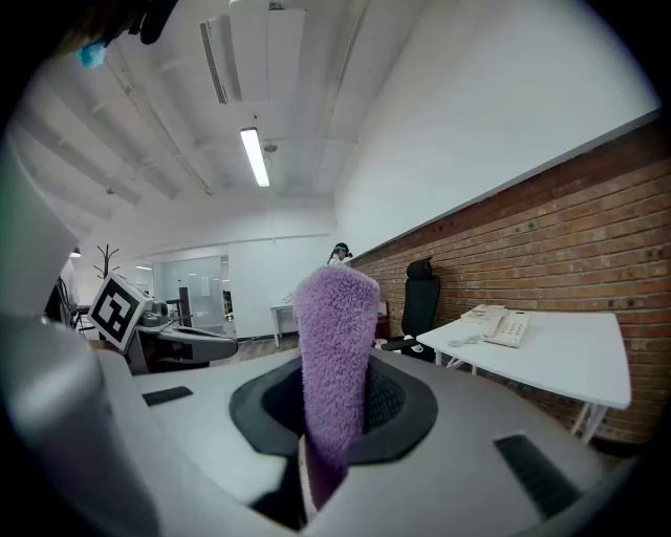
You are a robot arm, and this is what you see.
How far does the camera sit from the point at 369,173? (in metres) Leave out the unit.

1.88

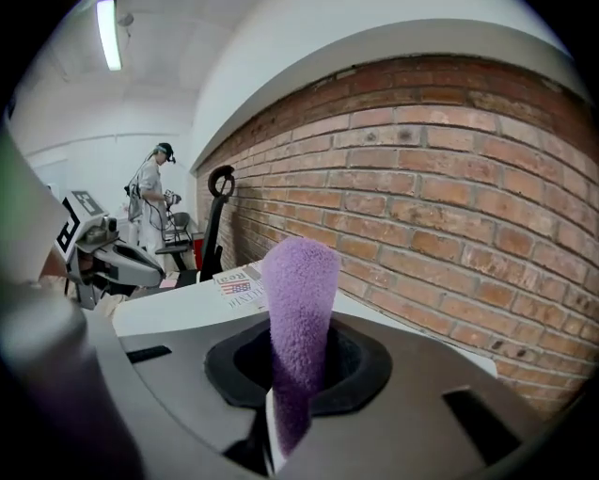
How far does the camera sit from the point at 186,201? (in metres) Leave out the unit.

2.28

